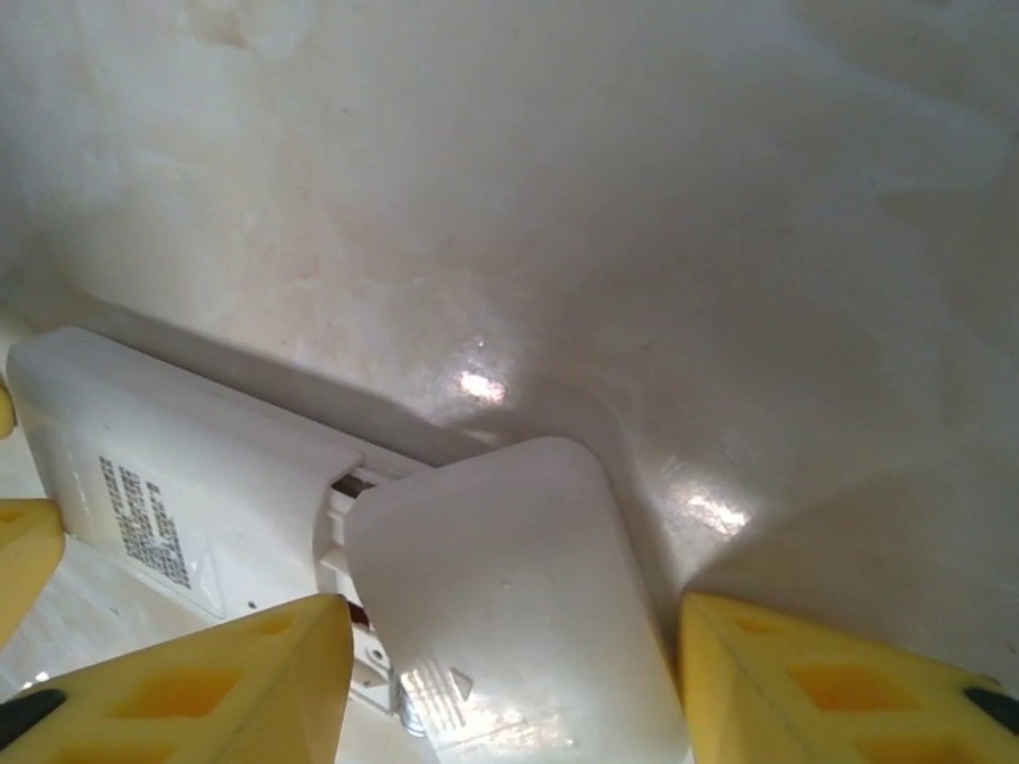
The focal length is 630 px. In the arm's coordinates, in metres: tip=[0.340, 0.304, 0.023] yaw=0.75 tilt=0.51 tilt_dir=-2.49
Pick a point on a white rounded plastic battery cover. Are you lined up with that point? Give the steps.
White rounded plastic battery cover: pixel (497, 576)
Where the gripper would land: (514, 625)
Error right in the image ≈ 0.000 m
Error up in the image ≈ 0.013 m
Image right, in the arm's axes = (cos(yaw), sin(yaw)) = (cos(0.75), sin(0.75)) = (0.732, 0.682)
Image up, in the arm's axes = (-sin(yaw), cos(yaw)) = (-0.682, 0.732)
Move = error right × image right + error up × image up = 0.000 × (0.732, 0.682) + 0.013 × (-0.682, 0.732) = (-0.009, 0.010) m
Target = tip + move = (0.340, 0.304) + (-0.009, 0.010) = (0.331, 0.314) m
Distance to move = √((-0.009)² + 0.010²) = 0.013 m
Lined up (within 0.02 m)? 0.013 < 0.02, so yes
